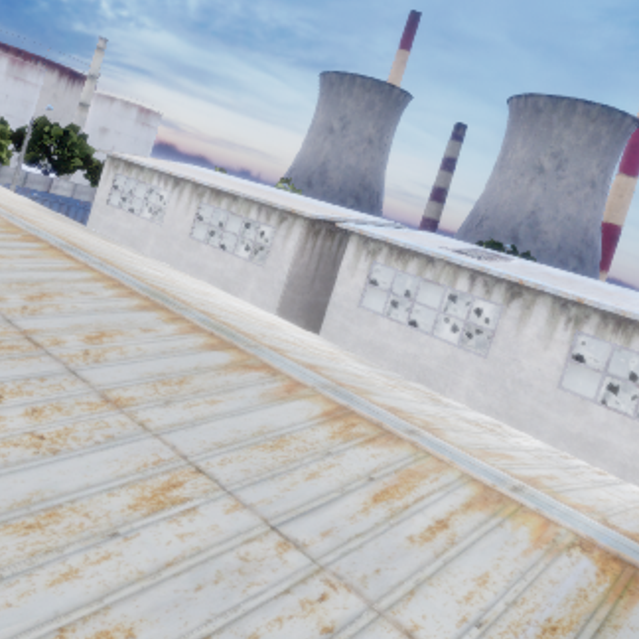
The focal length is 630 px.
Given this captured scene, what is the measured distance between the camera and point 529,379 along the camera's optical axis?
24.5m

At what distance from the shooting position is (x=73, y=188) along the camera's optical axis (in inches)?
2519

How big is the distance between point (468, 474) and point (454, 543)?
5.50 feet

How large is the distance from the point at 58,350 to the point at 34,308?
162 centimetres

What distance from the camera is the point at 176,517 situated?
582 cm

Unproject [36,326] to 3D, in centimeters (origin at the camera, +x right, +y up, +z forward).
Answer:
(-418, -13, 888)

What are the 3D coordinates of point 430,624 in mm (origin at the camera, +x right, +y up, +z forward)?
(785, -2306, 5661)

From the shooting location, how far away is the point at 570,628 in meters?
6.23

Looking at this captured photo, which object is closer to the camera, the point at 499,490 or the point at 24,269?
the point at 499,490

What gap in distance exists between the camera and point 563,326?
23.9m

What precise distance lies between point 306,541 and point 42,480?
243cm

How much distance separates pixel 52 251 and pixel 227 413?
287 inches

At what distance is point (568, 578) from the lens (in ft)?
22.8

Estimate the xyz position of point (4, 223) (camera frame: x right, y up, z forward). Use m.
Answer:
(-7.73, 2.28, 14.29)

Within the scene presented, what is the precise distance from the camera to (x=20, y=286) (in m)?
10.3

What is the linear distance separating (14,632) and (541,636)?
411 centimetres

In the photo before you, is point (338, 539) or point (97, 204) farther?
point (97, 204)

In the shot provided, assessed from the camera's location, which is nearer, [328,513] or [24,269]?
[328,513]

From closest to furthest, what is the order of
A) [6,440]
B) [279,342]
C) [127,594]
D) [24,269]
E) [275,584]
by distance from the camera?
[127,594]
[275,584]
[6,440]
[24,269]
[279,342]

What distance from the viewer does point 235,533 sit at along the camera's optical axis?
5893 mm

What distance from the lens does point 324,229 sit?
1235 inches

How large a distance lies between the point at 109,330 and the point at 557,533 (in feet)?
20.6

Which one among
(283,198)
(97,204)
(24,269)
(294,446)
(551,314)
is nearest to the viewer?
(294,446)
